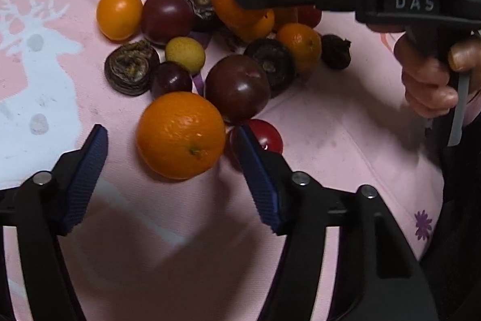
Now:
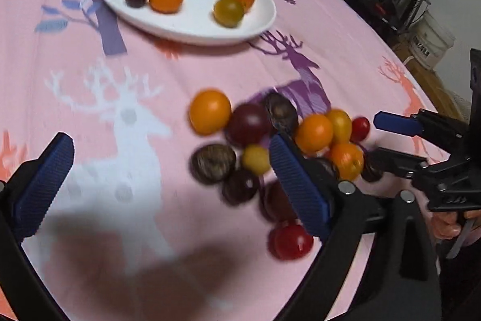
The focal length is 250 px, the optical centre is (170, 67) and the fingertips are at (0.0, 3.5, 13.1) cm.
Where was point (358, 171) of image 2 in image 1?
[316, 52]
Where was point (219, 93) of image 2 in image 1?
out of view
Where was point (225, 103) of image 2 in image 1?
[134, 0]
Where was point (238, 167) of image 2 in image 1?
[160, 62]
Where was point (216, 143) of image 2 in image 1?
[131, 44]
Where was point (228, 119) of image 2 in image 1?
[141, 15]
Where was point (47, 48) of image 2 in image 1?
out of view
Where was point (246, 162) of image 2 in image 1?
[170, 57]
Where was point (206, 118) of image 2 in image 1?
[115, 20]
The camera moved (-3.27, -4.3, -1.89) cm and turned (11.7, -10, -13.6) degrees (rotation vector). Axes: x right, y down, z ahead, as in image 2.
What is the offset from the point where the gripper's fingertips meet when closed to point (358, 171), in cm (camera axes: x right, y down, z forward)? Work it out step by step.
In image 1: (316, 52)
Lens distortion: too large to triangulate
Depth ≈ 16.6 cm
Right of the camera ≈ 17.3 cm
Down from the camera ≈ 9.5 cm
From the fingertips = (right, down, depth) - fingertips = (17.3, 9.5, 16.6) - (0.0, 3.5, 13.1) = (17.3, 6.0, 3.5) cm
If I closed now, would that point be between the fingertips? no
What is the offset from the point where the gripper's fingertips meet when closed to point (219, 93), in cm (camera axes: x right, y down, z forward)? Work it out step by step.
In image 1: out of view, so can't triangulate
Depth ≈ 20.1 cm
Right of the camera = (x - centre x) × depth / focal length = (219 - 170) × 20.1 / 250 = 3.9 cm
Down from the camera = (y - centre y) × depth / focal length = (93 - 67) × 20.1 / 250 = 2.1 cm
From the fingertips = (right, down, depth) - fingertips = (3.9, 2.1, 20.1) - (0.0, 3.5, 13.1) = (3.9, -1.4, 7.0) cm
If I closed now, would that point be between the fingertips? no
